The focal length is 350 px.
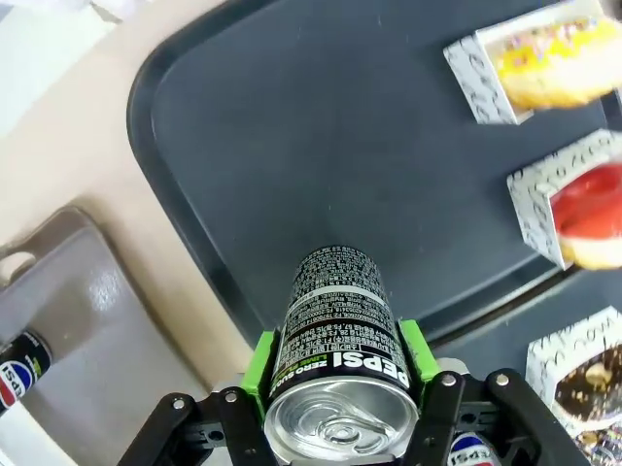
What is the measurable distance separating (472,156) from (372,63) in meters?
0.089

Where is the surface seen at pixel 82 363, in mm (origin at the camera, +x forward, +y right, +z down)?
(280, -233, 112)

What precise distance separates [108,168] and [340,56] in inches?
7.02

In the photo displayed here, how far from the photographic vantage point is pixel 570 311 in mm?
253

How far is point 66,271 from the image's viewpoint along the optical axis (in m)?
0.246

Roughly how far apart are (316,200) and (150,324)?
0.168m

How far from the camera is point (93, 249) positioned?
23.9cm

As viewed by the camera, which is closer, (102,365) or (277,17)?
(277,17)

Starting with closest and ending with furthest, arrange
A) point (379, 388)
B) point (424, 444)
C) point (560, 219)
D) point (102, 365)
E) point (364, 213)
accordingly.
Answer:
point (424, 444), point (379, 388), point (560, 219), point (364, 213), point (102, 365)

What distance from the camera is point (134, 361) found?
0.275 meters

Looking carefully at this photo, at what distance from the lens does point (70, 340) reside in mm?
271

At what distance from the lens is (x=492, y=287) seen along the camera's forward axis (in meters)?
0.245

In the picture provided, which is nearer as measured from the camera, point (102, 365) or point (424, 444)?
point (424, 444)

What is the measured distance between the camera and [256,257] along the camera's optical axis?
0.785 feet

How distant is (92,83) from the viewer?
0.197 meters

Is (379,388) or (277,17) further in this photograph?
(277,17)

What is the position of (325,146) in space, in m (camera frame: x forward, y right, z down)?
(0.213, 0.004, -0.065)

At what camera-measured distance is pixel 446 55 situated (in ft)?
0.607

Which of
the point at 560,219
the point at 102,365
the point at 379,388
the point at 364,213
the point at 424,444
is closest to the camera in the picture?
the point at 424,444

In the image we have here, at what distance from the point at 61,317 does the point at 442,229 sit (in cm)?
33.5

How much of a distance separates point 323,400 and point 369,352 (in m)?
0.020

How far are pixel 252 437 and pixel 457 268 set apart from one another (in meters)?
0.202

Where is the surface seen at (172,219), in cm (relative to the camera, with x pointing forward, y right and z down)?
(22.5, -9.9, -2.1)
